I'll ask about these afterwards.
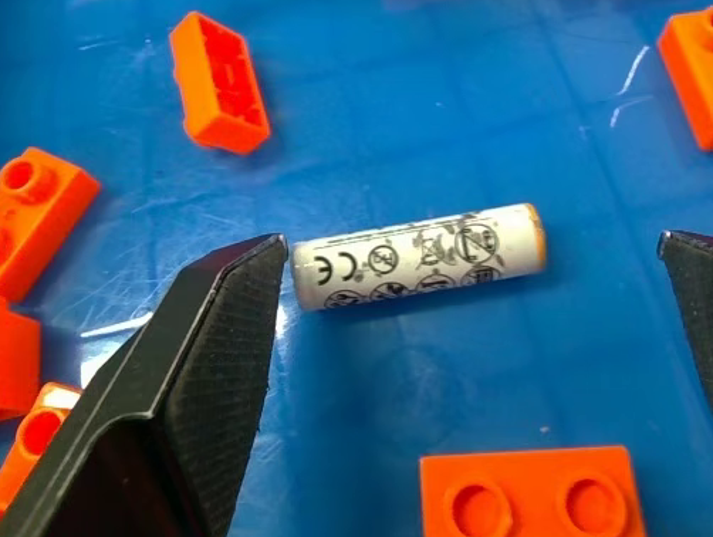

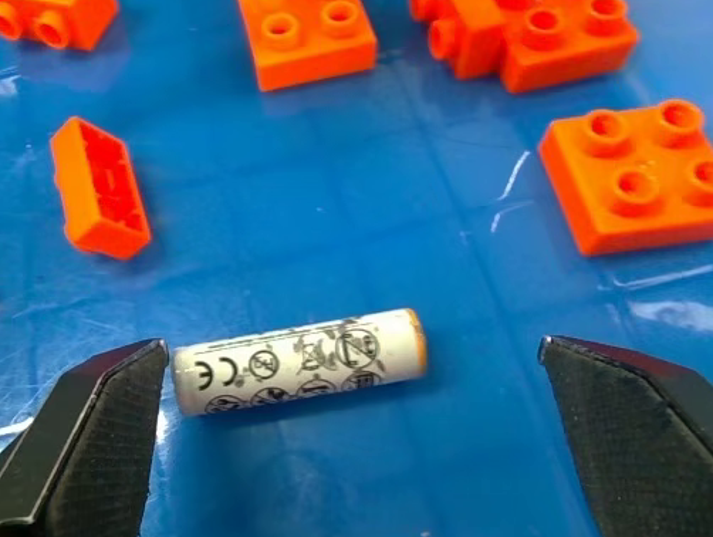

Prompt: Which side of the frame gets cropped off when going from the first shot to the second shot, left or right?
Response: left

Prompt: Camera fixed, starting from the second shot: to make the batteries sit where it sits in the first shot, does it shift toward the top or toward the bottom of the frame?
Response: toward the top

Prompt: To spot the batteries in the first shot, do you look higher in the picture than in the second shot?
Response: yes

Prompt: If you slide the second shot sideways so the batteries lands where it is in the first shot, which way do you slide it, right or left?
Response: right

